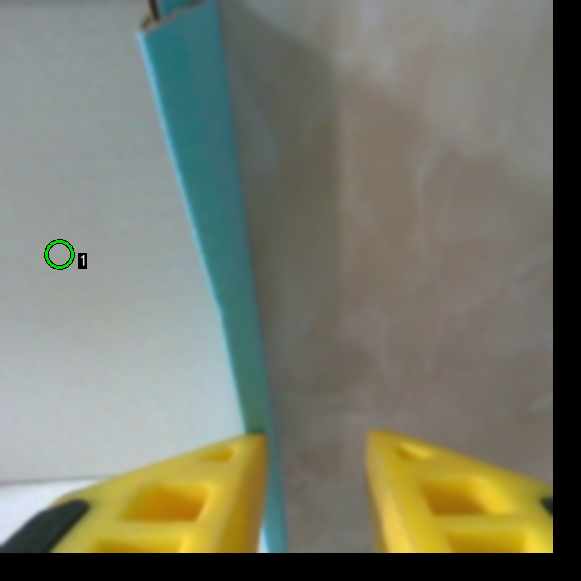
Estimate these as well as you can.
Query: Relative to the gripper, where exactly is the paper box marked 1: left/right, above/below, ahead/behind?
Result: 2.1 inches left, 1.4 inches up and 0.8 inches forward
